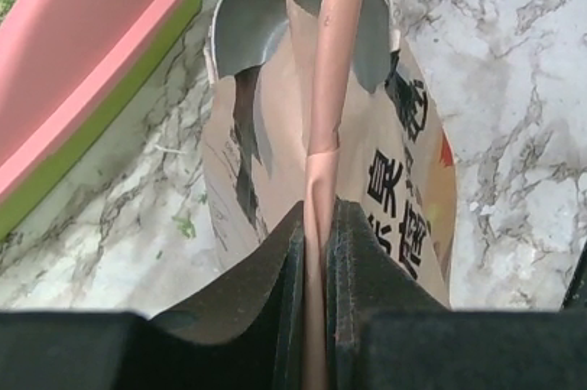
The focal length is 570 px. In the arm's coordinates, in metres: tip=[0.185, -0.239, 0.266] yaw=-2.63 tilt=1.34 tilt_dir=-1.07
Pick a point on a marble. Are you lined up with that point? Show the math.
Marble: pixel (535, 31)
Where the gripper would land if it went straight down: (324, 213)
Gap right in the picture ≈ 0.177 m
Gap up in the picture ≈ 0.253 m
Picture right, in the arm's axes = (cos(yaw), sin(yaw)) = (cos(-2.63), sin(-2.63)) = (-0.872, -0.490)
Picture up, in the arm's axes = (-sin(yaw), cos(yaw)) = (0.490, -0.872)
Move = gap right × picture right + gap up × picture up = 0.177 × (-0.872, -0.490) + 0.253 × (0.490, -0.872) = (-0.030, -0.307) m
Goal = tip + move = (0.185, -0.239) + (-0.030, -0.307) = (0.155, -0.546) m
Length of the move = √((-0.030)² + (-0.307)²) = 0.308 m
Lined up (within 0.02 m)? 0.308 ≥ 0.02, so no
